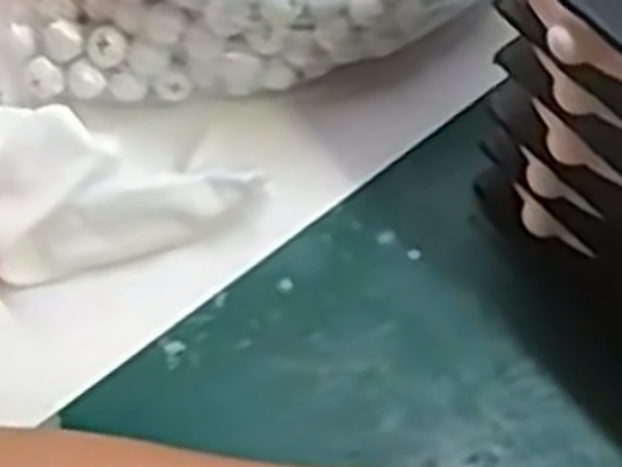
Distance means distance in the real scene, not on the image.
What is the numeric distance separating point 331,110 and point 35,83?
0.118 metres

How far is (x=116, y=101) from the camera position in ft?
1.633

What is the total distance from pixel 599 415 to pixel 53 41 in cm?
25.2

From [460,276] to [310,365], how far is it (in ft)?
0.215

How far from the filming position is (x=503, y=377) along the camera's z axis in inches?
17.63

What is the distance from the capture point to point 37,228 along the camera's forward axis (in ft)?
1.505

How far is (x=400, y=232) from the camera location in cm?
47.9

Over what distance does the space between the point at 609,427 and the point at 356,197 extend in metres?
0.128

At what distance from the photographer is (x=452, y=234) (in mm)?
478

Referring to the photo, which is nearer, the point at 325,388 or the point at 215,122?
the point at 325,388

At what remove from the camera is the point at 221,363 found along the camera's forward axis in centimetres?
45.4

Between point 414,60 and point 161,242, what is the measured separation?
132 mm

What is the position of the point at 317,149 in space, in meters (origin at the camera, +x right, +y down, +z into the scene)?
(0.003, -0.034, 0.495)

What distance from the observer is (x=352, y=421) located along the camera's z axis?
443mm

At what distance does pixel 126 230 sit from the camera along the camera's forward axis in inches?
18.37

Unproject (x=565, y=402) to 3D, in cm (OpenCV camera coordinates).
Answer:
(9.0, 6.0, 44.6)

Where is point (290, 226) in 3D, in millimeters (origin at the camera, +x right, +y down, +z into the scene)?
(-8, -3, 481)

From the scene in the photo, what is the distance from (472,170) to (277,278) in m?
0.092

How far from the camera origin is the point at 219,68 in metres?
0.483
